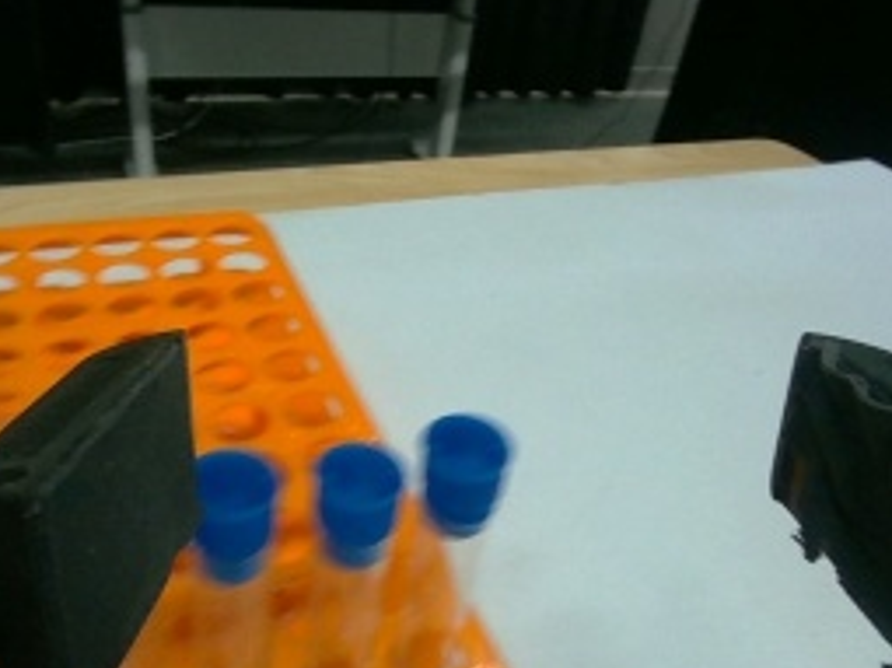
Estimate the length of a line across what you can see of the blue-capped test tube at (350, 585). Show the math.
Real size ≈ 1.2 cm
Endpoints: (315, 582), (378, 588)
Size in pixels = √((378 − 315)² + (588 − 582)²) = 63 px
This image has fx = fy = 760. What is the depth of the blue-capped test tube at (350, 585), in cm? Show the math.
Depth = focal length × real size / size in pixels = 760 × 1.2 / 63 = 14.5 cm
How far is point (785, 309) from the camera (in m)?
0.430
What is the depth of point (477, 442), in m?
0.138
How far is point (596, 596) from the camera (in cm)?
25.5
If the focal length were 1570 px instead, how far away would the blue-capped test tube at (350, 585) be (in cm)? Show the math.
Depth = focal length × real size / size in pixels = 1570 × 1.2 / 63 = 29.9 cm
